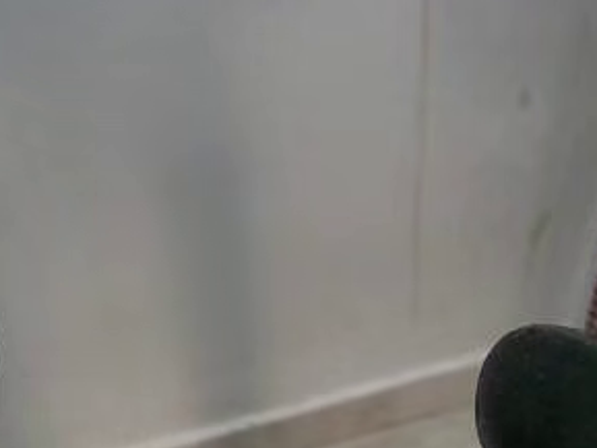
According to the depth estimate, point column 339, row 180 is 94.7 cm from the camera.
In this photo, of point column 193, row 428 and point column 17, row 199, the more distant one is point column 193, row 428.
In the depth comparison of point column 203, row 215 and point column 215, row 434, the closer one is point column 203, row 215.
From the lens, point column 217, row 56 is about 83.6 cm away.
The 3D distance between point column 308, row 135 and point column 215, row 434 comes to 41.3 cm.
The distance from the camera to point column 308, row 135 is 90.6 cm.
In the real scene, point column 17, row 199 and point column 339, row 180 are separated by 34.8 cm, point to point.
